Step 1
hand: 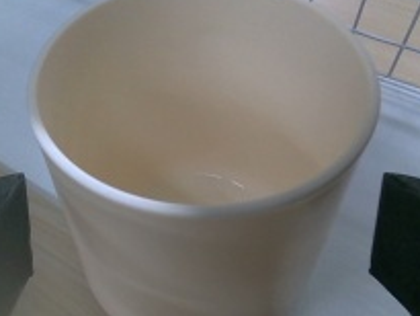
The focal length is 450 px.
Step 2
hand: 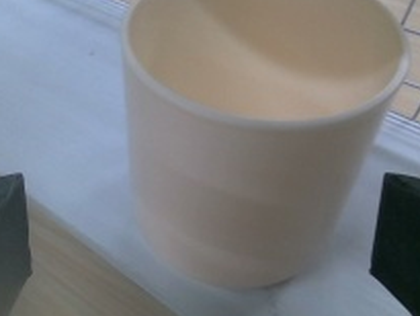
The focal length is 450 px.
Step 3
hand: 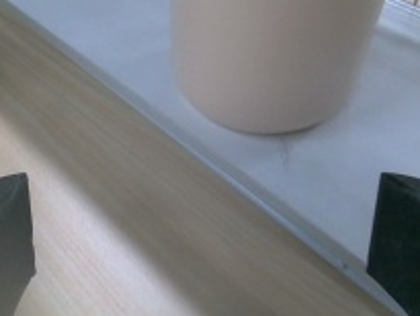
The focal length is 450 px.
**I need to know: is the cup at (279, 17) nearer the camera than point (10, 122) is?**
yes

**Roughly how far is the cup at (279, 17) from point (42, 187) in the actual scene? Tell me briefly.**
~125 mm

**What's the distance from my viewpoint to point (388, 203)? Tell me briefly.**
Depth: 98 mm.

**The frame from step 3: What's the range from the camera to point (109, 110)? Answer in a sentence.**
The depth is 229 mm.

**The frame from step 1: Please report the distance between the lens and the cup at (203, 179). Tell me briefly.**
Estimated at 187 mm.

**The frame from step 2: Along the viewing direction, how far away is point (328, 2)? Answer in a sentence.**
Point (328, 2) sits about 154 mm away.

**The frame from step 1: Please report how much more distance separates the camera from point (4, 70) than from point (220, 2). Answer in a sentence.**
Point (4, 70) is farther by 107 mm.

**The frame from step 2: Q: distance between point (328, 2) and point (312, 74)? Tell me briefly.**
Around 26 mm.

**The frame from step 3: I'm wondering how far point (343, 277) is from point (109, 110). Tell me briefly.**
Approximately 136 mm.

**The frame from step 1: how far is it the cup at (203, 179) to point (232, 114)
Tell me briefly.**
Around 35 mm, point to point.

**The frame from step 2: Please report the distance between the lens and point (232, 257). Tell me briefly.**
Estimated at 154 mm.

